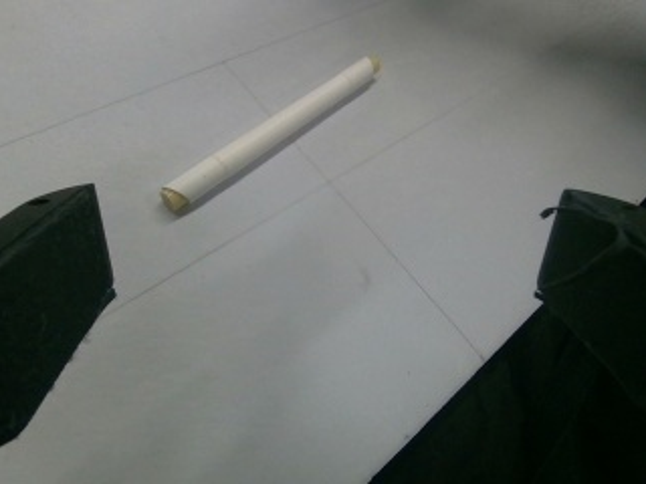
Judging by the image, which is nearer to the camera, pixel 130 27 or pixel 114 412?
pixel 114 412

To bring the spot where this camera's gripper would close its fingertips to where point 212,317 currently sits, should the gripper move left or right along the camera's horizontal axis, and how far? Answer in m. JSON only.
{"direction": "left", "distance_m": 0.042}

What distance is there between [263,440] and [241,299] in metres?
0.054

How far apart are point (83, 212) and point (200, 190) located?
0.115 metres

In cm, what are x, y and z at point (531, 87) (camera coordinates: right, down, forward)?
(13.4, -10.0, 29.1)

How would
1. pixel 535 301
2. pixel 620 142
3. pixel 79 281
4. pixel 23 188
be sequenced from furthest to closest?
pixel 620 142
pixel 535 301
pixel 23 188
pixel 79 281

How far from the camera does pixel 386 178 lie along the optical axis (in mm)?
227

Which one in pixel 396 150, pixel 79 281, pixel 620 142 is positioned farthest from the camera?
pixel 620 142

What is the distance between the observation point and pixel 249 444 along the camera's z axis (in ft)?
0.510

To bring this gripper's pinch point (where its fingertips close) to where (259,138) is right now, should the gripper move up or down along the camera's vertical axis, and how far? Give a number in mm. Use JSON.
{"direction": "up", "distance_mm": 45}

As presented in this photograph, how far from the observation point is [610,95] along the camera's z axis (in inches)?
12.14

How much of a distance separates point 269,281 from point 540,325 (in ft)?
0.421

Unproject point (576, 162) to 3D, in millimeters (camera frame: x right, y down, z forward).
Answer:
(150, -47, 268)

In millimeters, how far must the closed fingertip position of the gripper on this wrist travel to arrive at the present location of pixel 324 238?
94

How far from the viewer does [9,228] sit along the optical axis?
65mm

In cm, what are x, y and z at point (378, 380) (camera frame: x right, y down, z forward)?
(2.2, 5.6, 17.9)

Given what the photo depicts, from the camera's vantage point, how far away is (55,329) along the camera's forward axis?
69 millimetres

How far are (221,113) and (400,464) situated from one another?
0.584 feet

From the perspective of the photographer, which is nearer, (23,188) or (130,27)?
(23,188)

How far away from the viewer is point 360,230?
0.208 meters

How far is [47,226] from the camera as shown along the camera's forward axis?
67 millimetres

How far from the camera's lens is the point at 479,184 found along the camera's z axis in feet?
0.790

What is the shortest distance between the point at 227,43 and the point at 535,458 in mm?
253

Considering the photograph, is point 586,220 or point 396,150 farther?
point 396,150

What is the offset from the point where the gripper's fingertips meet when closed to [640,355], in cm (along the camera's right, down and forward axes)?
(5.1, 2.2, -3.8)

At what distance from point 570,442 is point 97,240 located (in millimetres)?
203

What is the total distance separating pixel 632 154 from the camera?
0.285m
